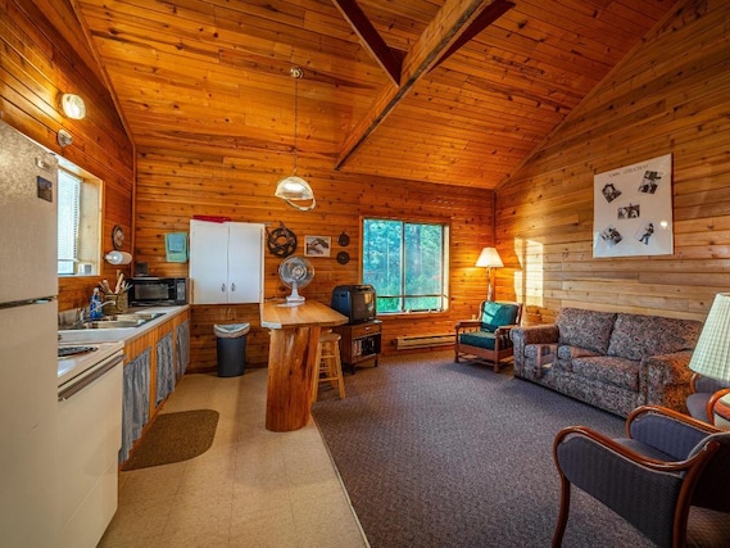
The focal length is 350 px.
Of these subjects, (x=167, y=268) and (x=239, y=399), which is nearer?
(x=239, y=399)

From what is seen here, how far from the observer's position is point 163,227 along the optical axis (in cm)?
445

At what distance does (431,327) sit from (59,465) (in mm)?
4844

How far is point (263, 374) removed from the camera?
4.40 meters

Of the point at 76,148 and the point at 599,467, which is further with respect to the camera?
the point at 76,148

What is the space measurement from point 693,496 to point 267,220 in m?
4.60

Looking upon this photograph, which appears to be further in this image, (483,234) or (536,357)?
(483,234)

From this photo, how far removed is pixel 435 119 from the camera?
14.4 feet

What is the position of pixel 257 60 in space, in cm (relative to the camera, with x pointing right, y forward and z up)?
(-105, 350, 209)

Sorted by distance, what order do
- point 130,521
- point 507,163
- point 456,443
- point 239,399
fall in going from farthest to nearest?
point 507,163
point 239,399
point 456,443
point 130,521

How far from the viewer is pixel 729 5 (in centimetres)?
288

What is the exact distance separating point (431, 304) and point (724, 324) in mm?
4485

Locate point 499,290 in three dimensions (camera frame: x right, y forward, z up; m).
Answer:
(2.24, 5.68, -0.28)

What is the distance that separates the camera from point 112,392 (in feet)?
5.60

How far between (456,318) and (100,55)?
5381mm

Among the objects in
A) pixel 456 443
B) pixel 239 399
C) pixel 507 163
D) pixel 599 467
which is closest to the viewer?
pixel 599 467

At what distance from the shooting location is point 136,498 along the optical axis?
2045 mm

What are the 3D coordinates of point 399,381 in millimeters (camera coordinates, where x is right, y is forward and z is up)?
(416, 4062, -1259)

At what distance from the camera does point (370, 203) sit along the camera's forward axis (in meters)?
5.22

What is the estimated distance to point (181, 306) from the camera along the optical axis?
13.3 ft

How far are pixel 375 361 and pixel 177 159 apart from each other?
361 centimetres

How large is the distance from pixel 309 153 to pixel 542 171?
3.30 metres

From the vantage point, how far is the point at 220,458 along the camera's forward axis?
8.09ft
